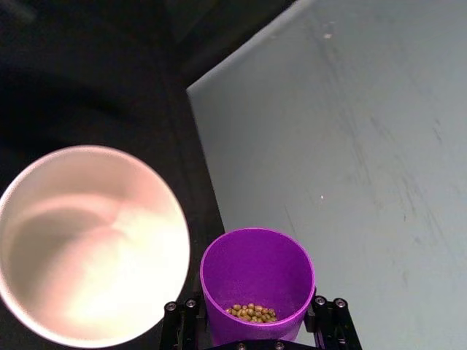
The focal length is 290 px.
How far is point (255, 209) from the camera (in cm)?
74.7
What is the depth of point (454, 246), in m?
0.49
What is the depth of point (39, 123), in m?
0.26
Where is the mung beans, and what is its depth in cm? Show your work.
Position in the image: (252, 313)
Endpoints: (230, 308), (276, 318)
Size in pixels = sqrt((276 - 230)^2 + (318 - 308)^2) = 47 px
True size: about 2.6 cm
Depth = focal length * true size / size in pixels = 290 * 2.6 / 47 = 16.0 cm
